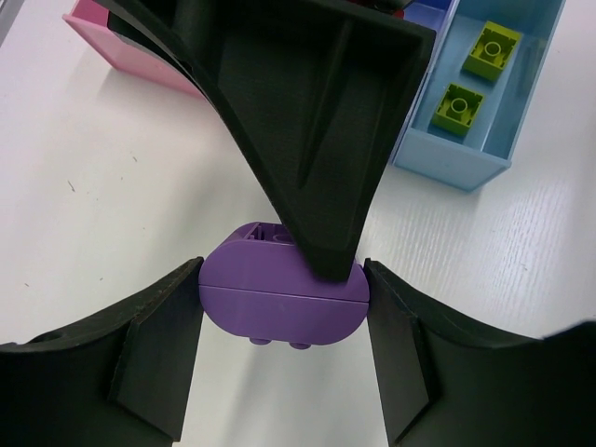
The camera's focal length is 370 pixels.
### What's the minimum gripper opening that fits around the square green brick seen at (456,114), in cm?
around 3.3 cm

